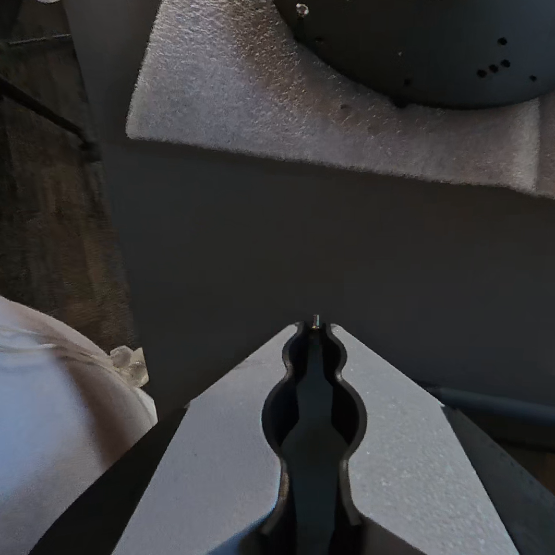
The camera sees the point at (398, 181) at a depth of 0.183 m.
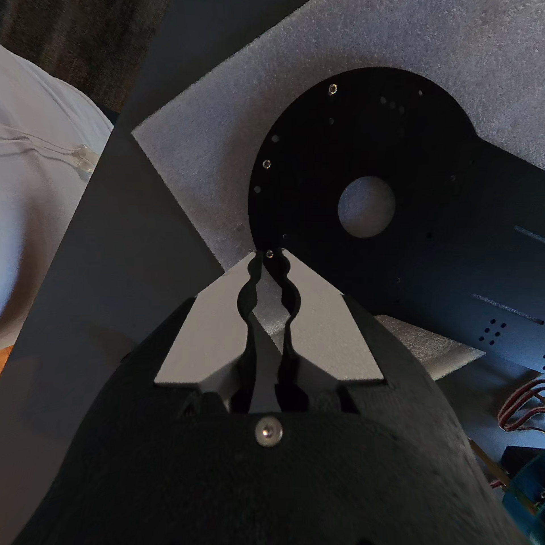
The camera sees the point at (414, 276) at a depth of 0.169 m.
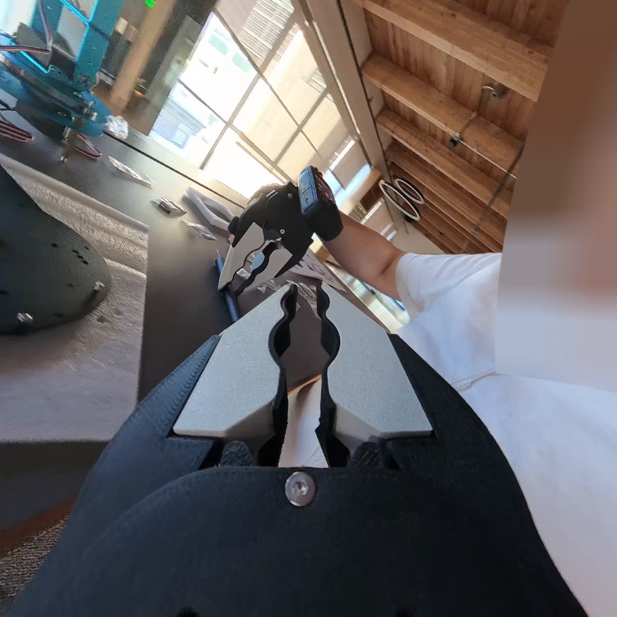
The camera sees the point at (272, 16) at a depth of 3.120 m.
